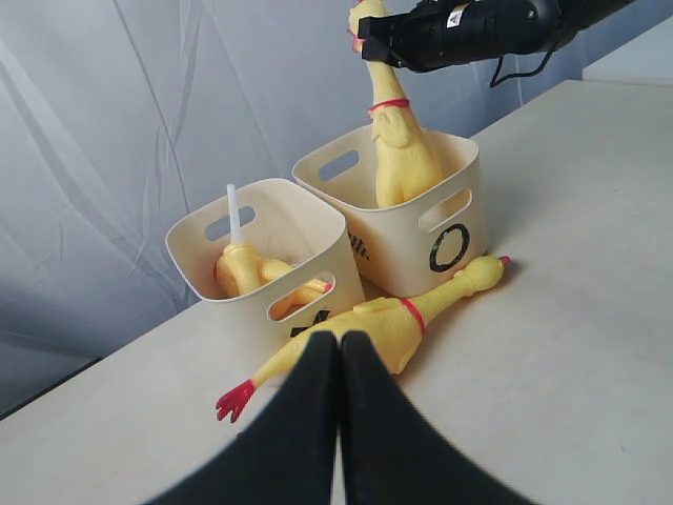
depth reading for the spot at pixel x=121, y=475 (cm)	55.5
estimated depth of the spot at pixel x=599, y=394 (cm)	47.0
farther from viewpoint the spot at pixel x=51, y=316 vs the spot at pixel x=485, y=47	spot at pixel x=51, y=316
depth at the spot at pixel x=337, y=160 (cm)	81.7
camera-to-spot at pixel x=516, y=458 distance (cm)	44.4
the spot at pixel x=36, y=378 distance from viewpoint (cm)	99.4
